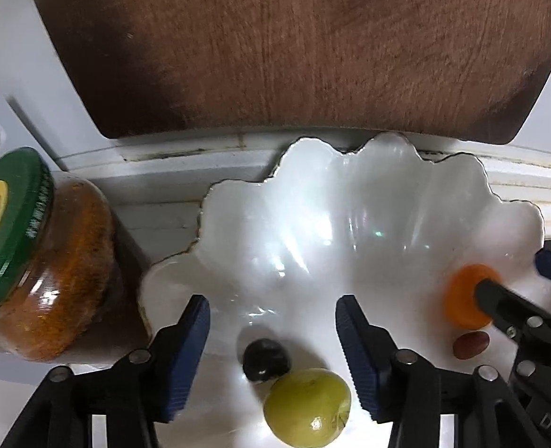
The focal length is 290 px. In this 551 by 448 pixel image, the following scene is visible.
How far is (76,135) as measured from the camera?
0.625ft

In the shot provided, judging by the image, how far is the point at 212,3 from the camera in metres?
0.091

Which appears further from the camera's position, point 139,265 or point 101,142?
point 101,142

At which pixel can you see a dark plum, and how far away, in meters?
(265, 359), 0.152 meters

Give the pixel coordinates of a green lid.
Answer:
(2, 233)

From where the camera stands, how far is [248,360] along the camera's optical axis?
154 mm

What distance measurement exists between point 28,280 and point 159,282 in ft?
0.227

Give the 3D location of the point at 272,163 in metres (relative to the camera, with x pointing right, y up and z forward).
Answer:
(-0.002, 0.045, 0.214)

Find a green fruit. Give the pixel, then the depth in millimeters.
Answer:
(307,408), 119 millimeters

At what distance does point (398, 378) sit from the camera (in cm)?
6.9

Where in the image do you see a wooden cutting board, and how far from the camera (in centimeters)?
(294, 14), 9.6 centimeters

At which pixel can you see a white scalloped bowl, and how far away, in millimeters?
(370,208), 198 millimeters

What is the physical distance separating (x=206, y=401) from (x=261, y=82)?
0.173 meters

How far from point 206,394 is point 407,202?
0.604ft

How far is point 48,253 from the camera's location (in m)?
0.088

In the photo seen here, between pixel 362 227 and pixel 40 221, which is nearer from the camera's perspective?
pixel 40 221

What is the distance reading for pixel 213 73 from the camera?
12.2cm

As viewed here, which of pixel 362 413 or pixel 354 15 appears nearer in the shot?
pixel 354 15

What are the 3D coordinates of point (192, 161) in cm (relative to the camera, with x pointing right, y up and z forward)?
(-6.4, 4.8, 21.6)

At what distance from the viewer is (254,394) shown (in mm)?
158

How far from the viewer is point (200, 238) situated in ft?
0.516

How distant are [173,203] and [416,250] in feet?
0.672
